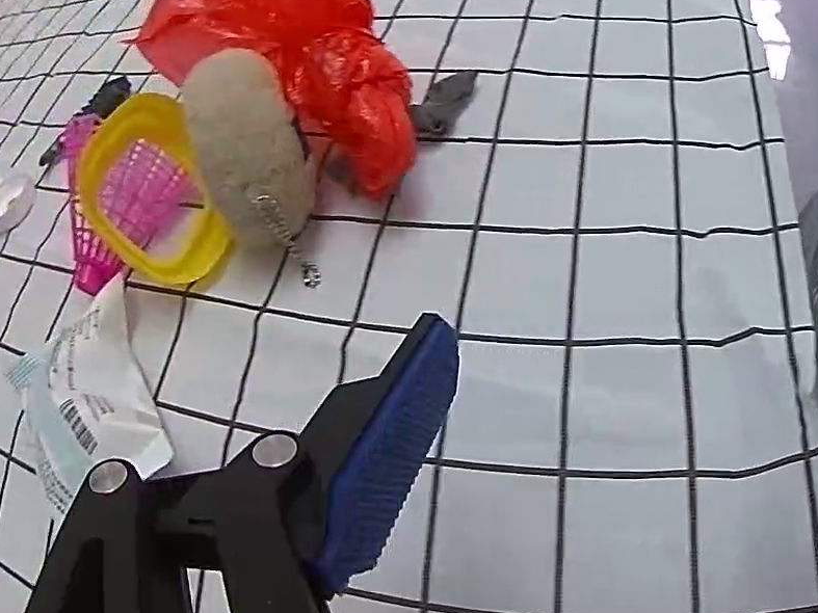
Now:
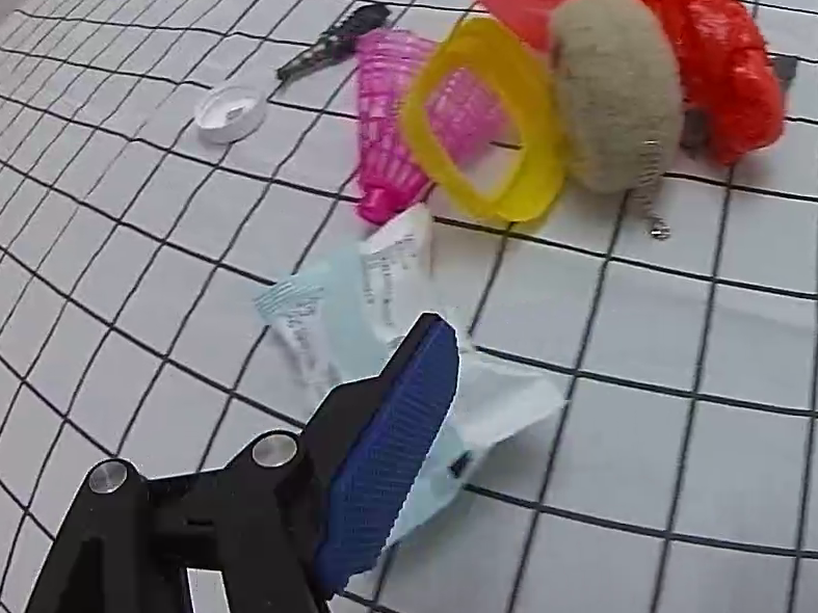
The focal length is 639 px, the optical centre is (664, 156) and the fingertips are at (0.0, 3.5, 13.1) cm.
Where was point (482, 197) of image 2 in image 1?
[156, 264]
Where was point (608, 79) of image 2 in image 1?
[210, 144]
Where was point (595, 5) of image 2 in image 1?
[208, 69]
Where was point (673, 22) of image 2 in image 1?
[290, 70]
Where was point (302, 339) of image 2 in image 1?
[28, 409]
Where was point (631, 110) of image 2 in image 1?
[235, 171]
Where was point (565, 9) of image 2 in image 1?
[190, 77]
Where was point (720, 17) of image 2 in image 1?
[334, 56]
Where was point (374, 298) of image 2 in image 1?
[59, 368]
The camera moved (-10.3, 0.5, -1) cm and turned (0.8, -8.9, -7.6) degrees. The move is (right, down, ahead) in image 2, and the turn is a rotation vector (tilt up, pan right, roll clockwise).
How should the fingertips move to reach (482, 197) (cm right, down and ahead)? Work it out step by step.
In image 1: (156, 264)
Lens distortion: too large to triangulate
Depth by eye ≈ 22.4 cm
Right of the camera ≈ -6.6 cm
Down from the camera ≈ 1.5 cm
From the fingertips = (right, down, depth) - fingertips = (-6.6, 1.5, 22.4) - (0.0, 3.5, 13.1) = (-6.6, -2.0, 9.3) cm
Between the fingers? no
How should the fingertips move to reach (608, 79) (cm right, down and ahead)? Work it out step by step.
In image 1: (210, 144)
Lens distortion: too large to triangulate
Depth by eye ≈ 20.7 cm
Right of the camera = (x - centre x) × depth / focal length = (608 - 664) × 20.7 / 639 = -1.8 cm
Down from the camera = (y - centre y) × depth / focal length = (79 - 156) × 20.7 / 639 = -2.5 cm
From the fingertips = (right, down, depth) - fingertips = (-1.8, -2.5, 20.7) - (0.0, 3.5, 13.1) = (-1.8, -6.0, 7.6) cm
Between the fingers? no
